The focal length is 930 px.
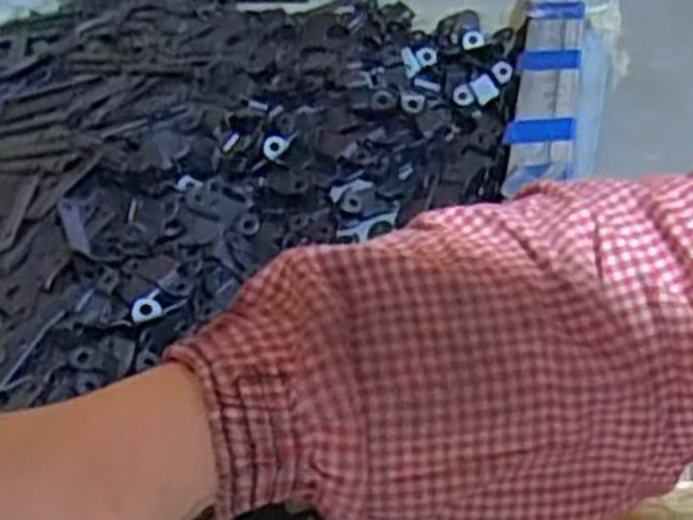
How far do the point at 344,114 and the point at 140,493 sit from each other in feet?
0.865

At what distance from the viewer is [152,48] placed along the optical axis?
572 millimetres

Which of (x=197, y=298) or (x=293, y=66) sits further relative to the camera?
(x=293, y=66)

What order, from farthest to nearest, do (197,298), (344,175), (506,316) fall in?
1. (344,175)
2. (197,298)
3. (506,316)

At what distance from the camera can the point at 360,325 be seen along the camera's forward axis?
0.290 m

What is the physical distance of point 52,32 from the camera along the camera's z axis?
1.970ft

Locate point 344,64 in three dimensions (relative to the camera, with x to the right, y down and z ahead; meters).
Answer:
(0.003, -0.103, 0.513)

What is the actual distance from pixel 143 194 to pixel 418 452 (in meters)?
0.226

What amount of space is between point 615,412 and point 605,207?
7.5cm

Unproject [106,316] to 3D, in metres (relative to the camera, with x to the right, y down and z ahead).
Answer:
(-0.095, 0.024, 0.409)

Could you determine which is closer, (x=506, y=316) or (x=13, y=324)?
(x=506, y=316)

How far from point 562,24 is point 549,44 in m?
0.014

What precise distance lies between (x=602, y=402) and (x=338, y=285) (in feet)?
0.301

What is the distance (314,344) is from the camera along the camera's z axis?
276 mm

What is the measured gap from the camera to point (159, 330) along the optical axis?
400 millimetres

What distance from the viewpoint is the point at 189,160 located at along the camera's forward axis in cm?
47.7

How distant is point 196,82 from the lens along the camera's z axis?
21.08 inches

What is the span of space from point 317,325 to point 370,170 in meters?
0.192

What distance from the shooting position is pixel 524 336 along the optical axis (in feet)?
0.937

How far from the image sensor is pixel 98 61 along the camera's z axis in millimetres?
565

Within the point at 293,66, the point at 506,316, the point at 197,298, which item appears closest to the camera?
the point at 506,316

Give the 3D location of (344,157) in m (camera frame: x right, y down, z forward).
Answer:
(0.002, -0.049, 0.462)

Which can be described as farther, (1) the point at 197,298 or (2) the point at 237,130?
(2) the point at 237,130
